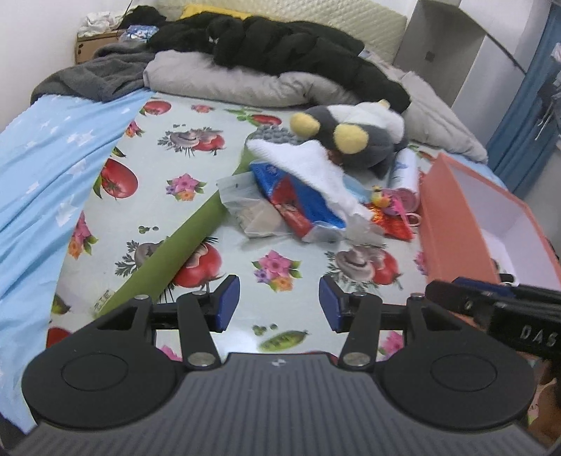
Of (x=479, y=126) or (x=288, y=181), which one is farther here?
(x=479, y=126)

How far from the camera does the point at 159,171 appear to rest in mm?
375

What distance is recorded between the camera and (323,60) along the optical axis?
584 mm

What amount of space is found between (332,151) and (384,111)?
187 millimetres

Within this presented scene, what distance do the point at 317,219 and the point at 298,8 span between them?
71.27 inches

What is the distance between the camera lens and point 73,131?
392 mm

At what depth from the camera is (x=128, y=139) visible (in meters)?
0.38

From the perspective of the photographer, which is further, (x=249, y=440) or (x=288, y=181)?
(x=288, y=181)

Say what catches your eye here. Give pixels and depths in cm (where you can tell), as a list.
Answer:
- fruit-print sheet [166,212]: 32.9 cm
- grey duvet [224,81]: 58.7 cm
- red-and-blue packet [298,203]: 37.5 cm
- clear plastic bag [245,203]
- black jacket [298,46]: 60.1 cm
- green roll [168,255]: 25.8 cm

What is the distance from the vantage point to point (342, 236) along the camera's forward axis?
1.153 ft

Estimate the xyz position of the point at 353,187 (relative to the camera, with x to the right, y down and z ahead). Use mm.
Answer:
(125, -57, 433)

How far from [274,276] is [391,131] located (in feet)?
1.39

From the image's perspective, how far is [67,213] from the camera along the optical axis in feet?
0.87

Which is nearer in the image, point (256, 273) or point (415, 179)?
point (256, 273)

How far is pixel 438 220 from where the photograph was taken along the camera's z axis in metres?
0.38

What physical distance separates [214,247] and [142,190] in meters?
0.14

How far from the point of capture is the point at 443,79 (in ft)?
5.37

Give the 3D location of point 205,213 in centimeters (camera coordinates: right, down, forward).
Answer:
(-9.1, -0.9, 31.3)
